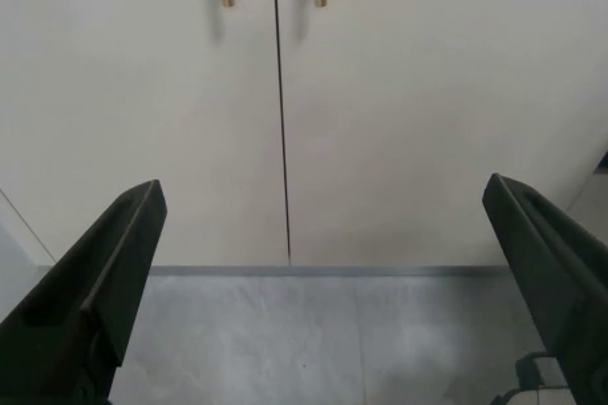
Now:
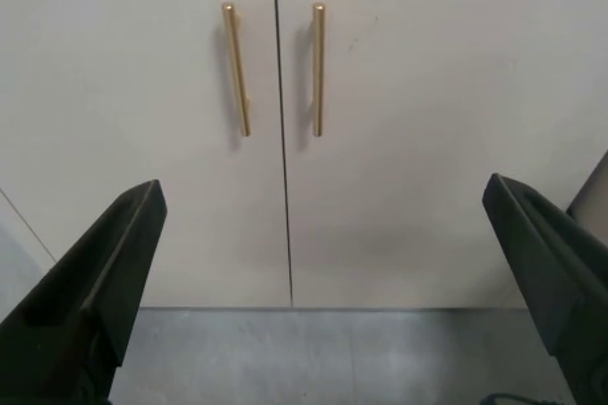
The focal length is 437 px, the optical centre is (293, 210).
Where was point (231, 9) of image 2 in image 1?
out of view
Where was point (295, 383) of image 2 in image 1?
[293, 353]
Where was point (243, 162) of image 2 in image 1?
[227, 57]
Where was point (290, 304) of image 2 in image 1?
[288, 263]
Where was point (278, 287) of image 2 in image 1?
[272, 238]
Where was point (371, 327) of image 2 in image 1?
[378, 292]
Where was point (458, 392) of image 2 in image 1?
[480, 362]
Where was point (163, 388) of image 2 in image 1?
[142, 359]
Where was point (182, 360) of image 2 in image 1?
[164, 329]
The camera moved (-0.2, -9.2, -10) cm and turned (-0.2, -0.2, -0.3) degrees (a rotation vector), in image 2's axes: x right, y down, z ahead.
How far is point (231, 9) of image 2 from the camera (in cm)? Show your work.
Same point in image 1: out of view, so can't triangulate
Estimated depth ~ 34.5 cm
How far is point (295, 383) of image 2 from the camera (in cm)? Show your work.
Same point in image 1: (293, 353)
Lens distortion: small
With the camera's turn undone = (293, 353) rotated by (0.2, 0.2, 0.3) degrees = (294, 351)
Shift in y = 351 - 383 = -32 px
Pixels from centre = 351 - 210 = 141 px
Depth = (focal length * move down - pixels from centre * move ahead) / shift = (437 * (-9.2) - 141 * (-10)) / (-32) = (-4020.4 - (-1410)) / (-32) = -2610.4 / (-32) = 81.6 cm
